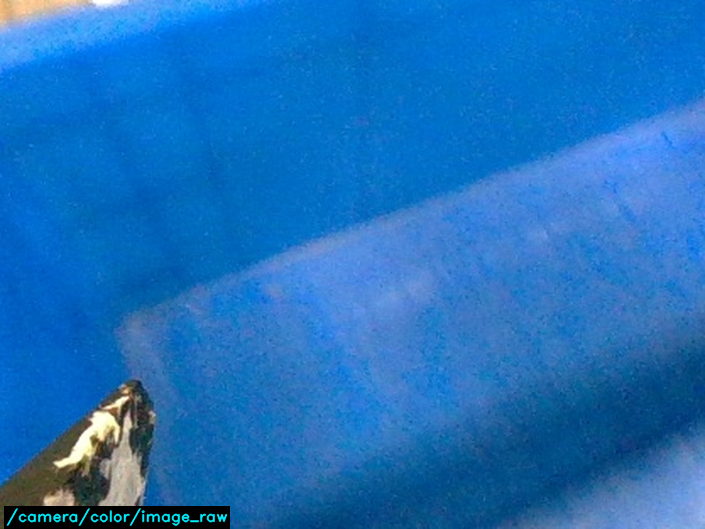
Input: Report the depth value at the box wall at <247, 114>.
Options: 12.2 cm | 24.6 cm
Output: 24.6 cm
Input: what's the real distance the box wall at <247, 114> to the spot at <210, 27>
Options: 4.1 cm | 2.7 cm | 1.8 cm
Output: 4.1 cm
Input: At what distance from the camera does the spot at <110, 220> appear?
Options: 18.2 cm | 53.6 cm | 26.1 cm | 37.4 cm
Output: 26.1 cm
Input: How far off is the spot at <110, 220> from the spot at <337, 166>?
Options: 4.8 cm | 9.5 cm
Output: 9.5 cm
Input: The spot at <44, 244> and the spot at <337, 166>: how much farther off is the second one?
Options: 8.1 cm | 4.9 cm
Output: 4.9 cm
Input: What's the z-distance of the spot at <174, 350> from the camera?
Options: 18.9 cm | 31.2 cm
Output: 31.2 cm
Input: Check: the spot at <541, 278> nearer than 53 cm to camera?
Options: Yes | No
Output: Yes
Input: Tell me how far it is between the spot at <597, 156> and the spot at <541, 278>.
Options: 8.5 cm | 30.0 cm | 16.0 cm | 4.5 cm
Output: 8.5 cm
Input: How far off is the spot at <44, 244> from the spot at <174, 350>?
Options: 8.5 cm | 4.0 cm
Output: 8.5 cm
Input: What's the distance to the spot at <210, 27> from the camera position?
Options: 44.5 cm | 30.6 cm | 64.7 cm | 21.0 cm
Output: 21.0 cm
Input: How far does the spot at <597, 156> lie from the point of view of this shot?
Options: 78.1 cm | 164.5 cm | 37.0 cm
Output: 37.0 cm
